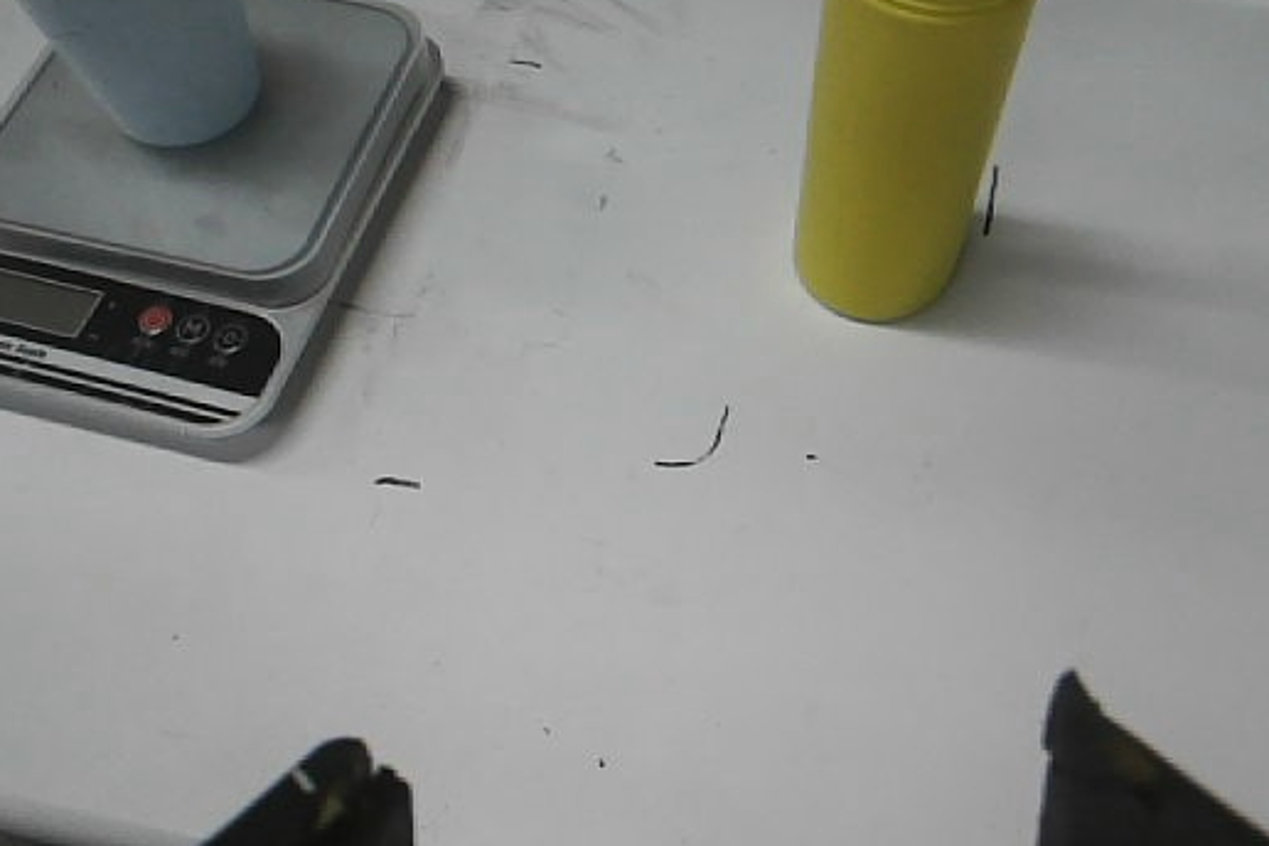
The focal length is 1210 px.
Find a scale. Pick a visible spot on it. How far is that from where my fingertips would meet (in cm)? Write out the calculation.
Where the fingertips would meet: pixel (724, 817), depth ≈ 11.7 cm
Scale: pixel (124, 286), depth ≈ 44.3 cm
Ahead = object depth - fingertip depth = 44.3 - 11.7 = 32.6 cm
Right of the fingertips ≈ -21.0 cm
Down from the fingertips ≈ -10.4 cm
Distance = √(ahead² + right² + down²) = √(32.6² + (-21.0)² + (-10.4)²) = 40.1 cm
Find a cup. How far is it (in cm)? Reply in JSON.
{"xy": [136, 3], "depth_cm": 38.6}
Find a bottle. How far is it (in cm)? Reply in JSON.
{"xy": [928, 8], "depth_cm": 34.0}
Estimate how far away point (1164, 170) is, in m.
0.507
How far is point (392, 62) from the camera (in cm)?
47.8
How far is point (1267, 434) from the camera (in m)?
0.445
